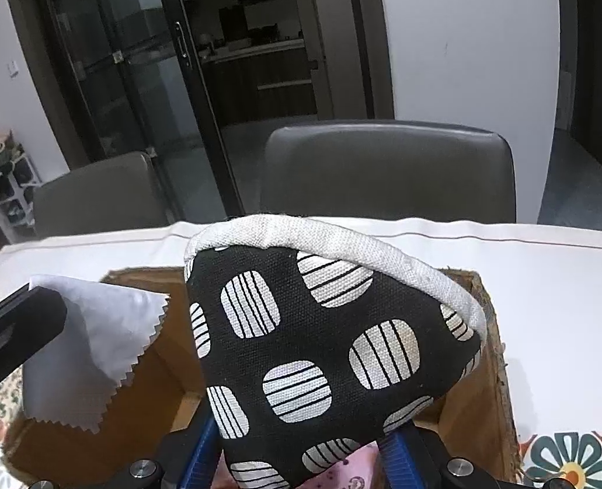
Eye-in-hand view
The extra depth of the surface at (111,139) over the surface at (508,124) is 545 millimeters.
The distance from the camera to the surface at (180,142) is 1561 millimeters.
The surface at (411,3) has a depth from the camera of 908 millimeters.
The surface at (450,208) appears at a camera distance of 464 millimeters.
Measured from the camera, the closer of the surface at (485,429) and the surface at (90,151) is the surface at (485,429).
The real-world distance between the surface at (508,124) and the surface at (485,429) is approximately 1247 millimeters.
